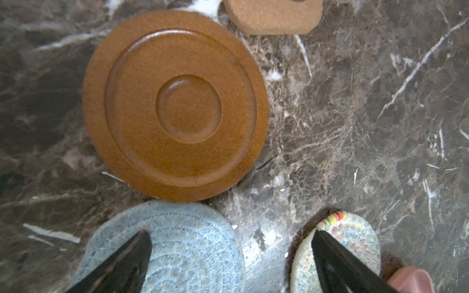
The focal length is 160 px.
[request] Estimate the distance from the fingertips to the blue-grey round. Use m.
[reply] About 0.037 metres.
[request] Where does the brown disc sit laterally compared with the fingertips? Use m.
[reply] Left: 0.035 metres.
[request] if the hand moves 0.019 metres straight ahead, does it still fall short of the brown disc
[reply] Yes.
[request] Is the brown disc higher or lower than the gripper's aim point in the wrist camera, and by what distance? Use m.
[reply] Up: 0.062 metres.
